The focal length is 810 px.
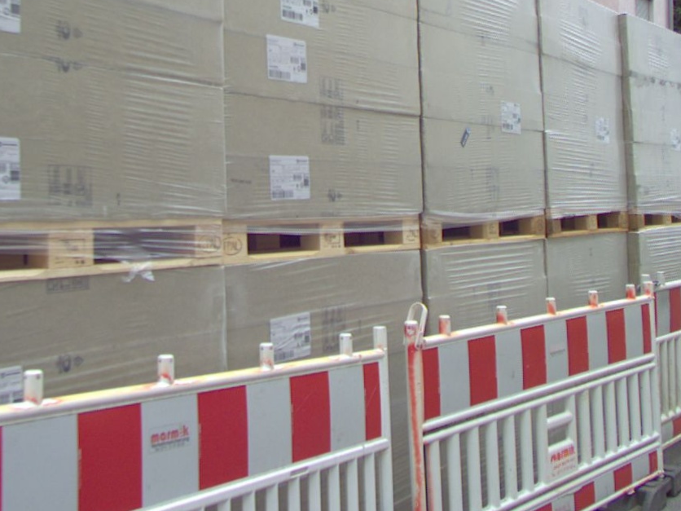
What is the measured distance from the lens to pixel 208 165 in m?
2.46

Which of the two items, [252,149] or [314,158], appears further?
[314,158]

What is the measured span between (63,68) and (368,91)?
1445mm

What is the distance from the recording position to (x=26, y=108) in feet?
6.33

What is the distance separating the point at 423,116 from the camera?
11.6ft

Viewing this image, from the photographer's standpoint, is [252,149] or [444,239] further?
[444,239]

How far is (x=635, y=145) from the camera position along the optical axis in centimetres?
535

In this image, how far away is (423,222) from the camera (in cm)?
355

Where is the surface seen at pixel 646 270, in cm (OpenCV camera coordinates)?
(169, 7, 486)

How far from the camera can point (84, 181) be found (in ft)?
6.78

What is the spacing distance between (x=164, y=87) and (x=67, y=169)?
43 cm

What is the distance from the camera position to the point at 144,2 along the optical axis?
7.37 ft

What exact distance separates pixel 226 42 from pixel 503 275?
2023 millimetres

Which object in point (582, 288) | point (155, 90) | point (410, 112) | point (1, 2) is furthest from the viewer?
point (582, 288)

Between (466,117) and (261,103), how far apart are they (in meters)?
1.36

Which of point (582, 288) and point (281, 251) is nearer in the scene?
point (281, 251)

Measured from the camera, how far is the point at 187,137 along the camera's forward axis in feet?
7.90

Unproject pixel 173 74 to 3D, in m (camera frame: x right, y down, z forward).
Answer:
(-0.50, -0.52, 2.36)

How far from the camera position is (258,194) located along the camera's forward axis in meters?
2.73

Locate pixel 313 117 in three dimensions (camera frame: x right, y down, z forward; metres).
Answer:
(-0.10, -0.48, 2.94)

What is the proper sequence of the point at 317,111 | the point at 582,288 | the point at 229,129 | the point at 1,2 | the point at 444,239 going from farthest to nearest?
1. the point at 582,288
2. the point at 444,239
3. the point at 317,111
4. the point at 229,129
5. the point at 1,2

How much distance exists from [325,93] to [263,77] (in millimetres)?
329

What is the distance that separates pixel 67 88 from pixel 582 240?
3.49 m
